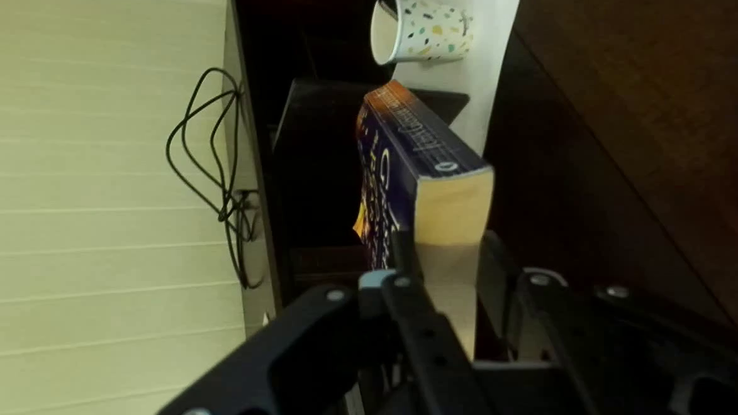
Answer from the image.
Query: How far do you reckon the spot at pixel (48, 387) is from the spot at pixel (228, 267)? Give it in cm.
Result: Approximately 29.5 centimetres.
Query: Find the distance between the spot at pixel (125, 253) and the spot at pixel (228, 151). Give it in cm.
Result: Approximately 24.9 centimetres.
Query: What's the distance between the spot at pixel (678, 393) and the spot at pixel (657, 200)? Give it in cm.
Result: Approximately 29.2 centimetres.
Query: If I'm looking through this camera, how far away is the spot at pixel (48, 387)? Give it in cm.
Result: Approximately 61.5 centimetres.
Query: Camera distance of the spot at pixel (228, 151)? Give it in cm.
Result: Approximately 72.0 centimetres.
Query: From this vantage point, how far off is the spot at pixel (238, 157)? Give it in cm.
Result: Approximately 65.8 centimetres.
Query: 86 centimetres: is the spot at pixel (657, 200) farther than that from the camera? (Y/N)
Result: N.
